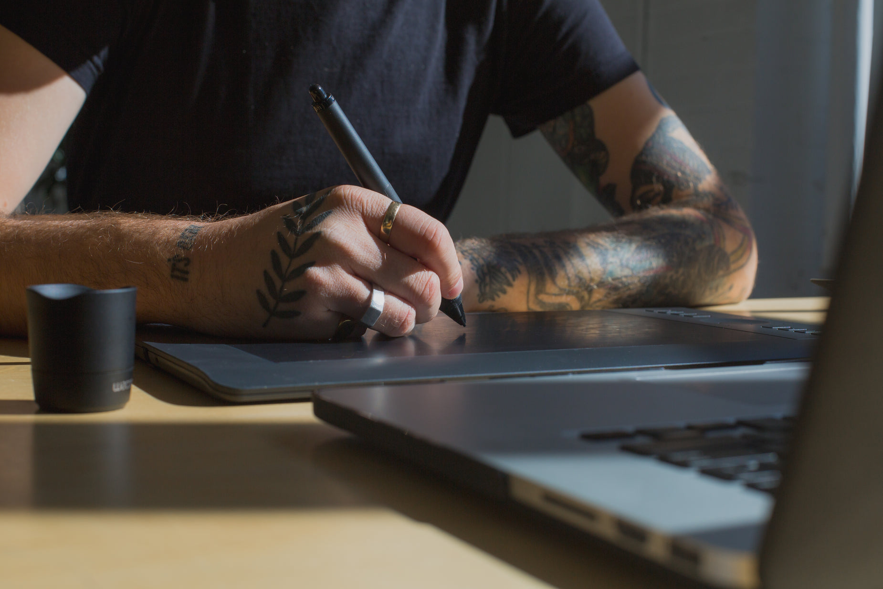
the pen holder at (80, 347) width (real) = 2.1 inches.
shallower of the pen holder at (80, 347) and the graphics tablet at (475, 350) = The pen holder.
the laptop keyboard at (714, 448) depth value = 17.7 inches.
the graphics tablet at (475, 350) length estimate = 16.6 inches.
